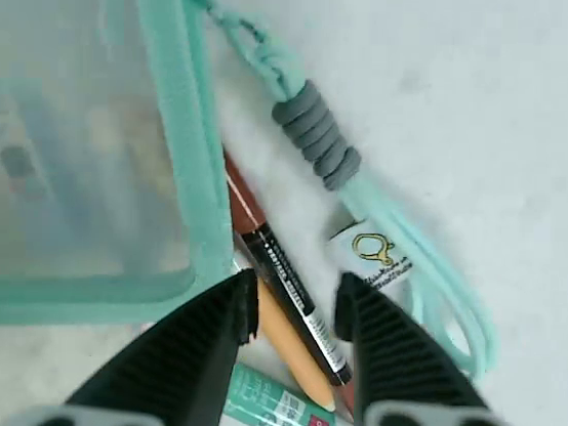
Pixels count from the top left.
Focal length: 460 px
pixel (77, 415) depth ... 7.6 centimeters.
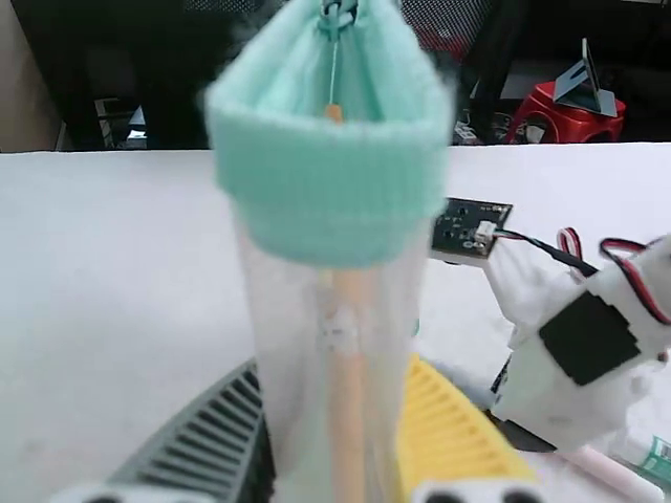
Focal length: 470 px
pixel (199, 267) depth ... 36.5 centimeters.
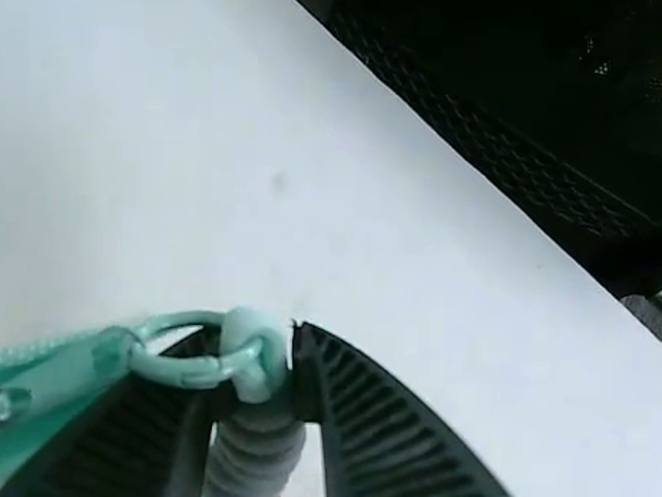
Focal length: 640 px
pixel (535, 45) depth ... 56.2 centimeters.
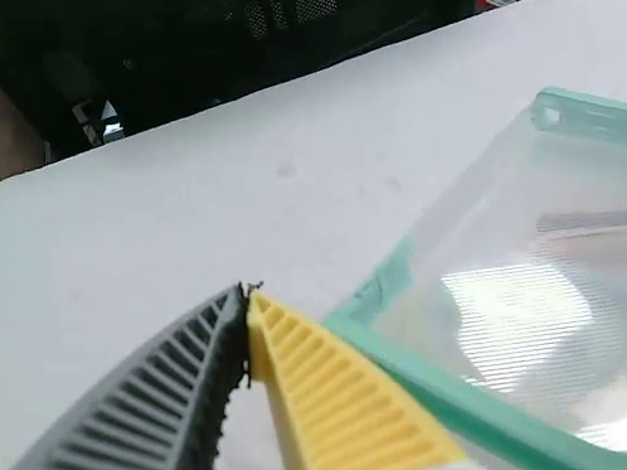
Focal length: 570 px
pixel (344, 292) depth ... 31.1 centimeters.
